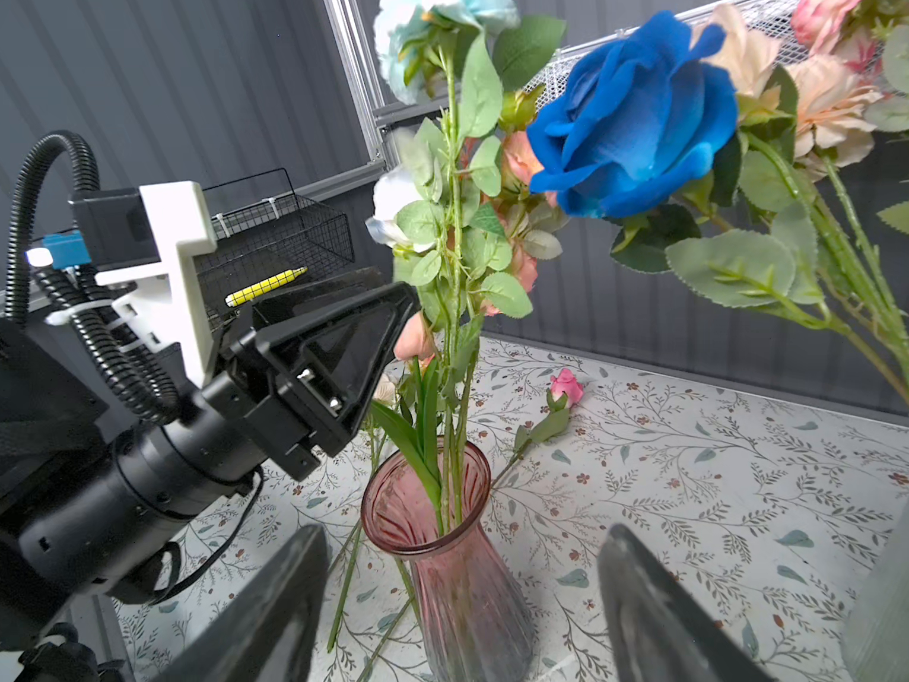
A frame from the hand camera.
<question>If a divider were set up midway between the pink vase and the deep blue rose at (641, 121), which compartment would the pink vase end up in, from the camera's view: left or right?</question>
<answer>left</answer>
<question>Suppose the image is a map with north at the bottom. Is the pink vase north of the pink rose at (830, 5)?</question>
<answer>yes</answer>
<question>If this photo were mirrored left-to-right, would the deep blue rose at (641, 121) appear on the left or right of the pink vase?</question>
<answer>left</answer>
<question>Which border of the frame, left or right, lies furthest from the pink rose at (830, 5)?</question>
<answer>left</answer>
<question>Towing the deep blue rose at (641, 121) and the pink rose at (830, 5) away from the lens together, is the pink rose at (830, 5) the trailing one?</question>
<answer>no</answer>
